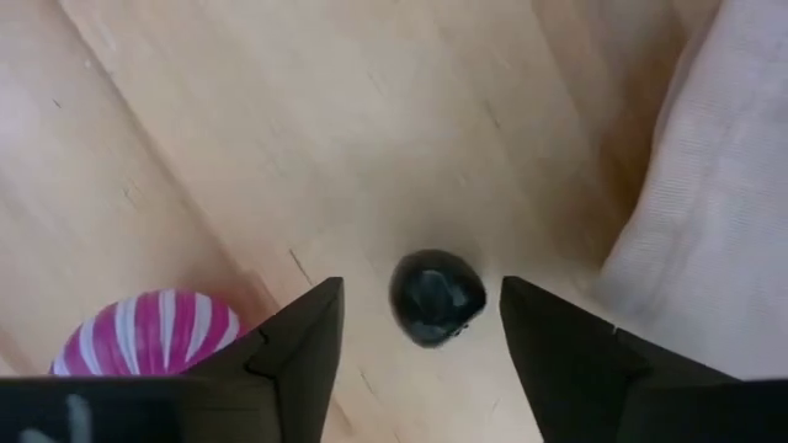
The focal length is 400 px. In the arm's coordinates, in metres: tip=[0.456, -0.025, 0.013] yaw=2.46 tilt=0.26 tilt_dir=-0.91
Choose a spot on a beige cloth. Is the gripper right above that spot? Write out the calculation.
Beige cloth: at (693, 284)
Spot straight below the gripper: (428, 293)
Gap right in the image ≈ 0.059 m
Gap up in the image ≈ 0.011 m
Image right, in the arm's axes = (cos(yaw), sin(yaw)) = (cos(2.46), sin(2.46)) = (-0.777, 0.630)
Image up, in the arm's axes = (-sin(yaw), cos(yaw)) = (-0.630, -0.777)
Move = gap right × image right + gap up × image up = 0.059 × (-0.777, 0.630) + 0.011 × (-0.630, -0.777) = (-0.053, 0.029) m
Goal = tip + move = (0.456, -0.025) + (-0.053, 0.029) = (0.403, 0.004) m
Distance to move = √((-0.053)² + 0.029²) = 0.060 m
Lined up (within 0.02 m)? 0.060 ≥ 0.02, so no
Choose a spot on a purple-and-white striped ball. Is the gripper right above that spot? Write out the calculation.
Purple-and-white striped ball: at (154, 332)
Spot straight below the gripper: (428, 293)
Gap right in the image ≈ -0.071 m
Gap up in the image ≈ -0.010 m
Image right, in the arm's axes = (cos(yaw), sin(yaw)) = (cos(2.46), sin(2.46)) = (-0.777, 0.630)
Image up, in the arm's axes = (-sin(yaw), cos(yaw)) = (-0.630, -0.777)
Move = gap right × image right + gap up × image up = -0.071 × (-0.777, 0.630) + (-0.010) × (-0.630, -0.777) = (0.061, -0.037) m
Goal = tip + move = (0.456, -0.025) + (0.061, -0.037) = (0.517, -0.062) m
Distance to move = √(0.061² + (-0.037)²) = 0.071 m
Lined up (within 0.02 m)? 0.071 ≥ 0.02, so no
